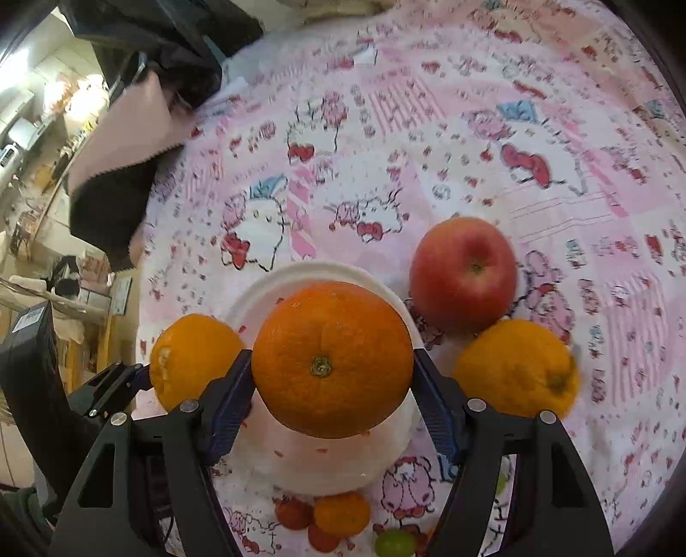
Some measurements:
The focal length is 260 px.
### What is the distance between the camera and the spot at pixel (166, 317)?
0.319 meters

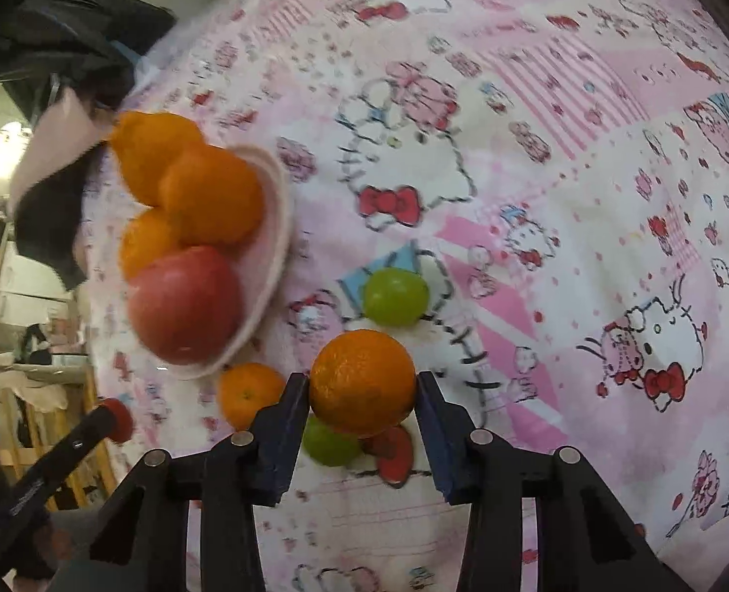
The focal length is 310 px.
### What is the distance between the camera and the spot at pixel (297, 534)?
0.154 meters

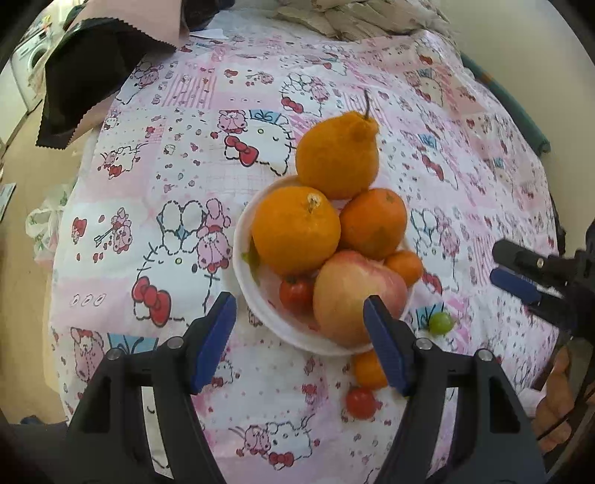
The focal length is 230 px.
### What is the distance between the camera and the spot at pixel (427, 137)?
0.399 meters

